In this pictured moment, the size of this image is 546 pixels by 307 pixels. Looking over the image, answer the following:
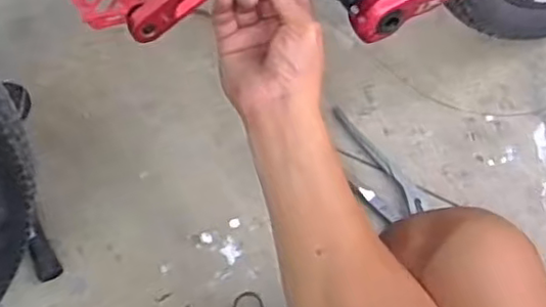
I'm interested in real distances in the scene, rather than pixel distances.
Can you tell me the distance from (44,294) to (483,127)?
57.3 centimetres

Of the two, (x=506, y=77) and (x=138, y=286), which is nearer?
(x=138, y=286)

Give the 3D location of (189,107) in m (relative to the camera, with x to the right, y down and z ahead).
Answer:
(-0.108, -0.059, 0.898)

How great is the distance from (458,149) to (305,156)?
0.390 metres

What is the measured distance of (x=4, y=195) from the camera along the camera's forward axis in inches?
22.44

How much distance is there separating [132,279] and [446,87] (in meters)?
0.479

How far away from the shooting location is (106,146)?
0.906 metres

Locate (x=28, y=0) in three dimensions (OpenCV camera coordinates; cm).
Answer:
(-31.5, -19.7, 92.4)

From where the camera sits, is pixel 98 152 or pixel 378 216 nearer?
pixel 378 216

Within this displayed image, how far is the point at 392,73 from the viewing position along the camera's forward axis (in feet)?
2.937

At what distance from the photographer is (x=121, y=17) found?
0.661 metres

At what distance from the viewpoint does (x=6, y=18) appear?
0.925 meters

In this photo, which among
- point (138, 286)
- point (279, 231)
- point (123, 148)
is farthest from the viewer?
point (123, 148)

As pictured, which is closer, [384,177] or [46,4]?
[384,177]

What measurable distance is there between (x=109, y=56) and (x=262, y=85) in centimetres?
43.8

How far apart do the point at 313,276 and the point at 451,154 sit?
1.362ft

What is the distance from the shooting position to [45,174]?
89.2 centimetres

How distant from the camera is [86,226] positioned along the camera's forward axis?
82.5cm

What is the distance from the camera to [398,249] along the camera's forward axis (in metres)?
0.539

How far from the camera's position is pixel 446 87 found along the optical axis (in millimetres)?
902

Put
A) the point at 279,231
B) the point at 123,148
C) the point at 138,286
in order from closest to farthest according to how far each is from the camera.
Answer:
the point at 279,231, the point at 138,286, the point at 123,148

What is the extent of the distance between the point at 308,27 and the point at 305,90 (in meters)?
0.052

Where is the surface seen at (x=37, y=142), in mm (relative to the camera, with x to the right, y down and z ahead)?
(-301, -12, 902)
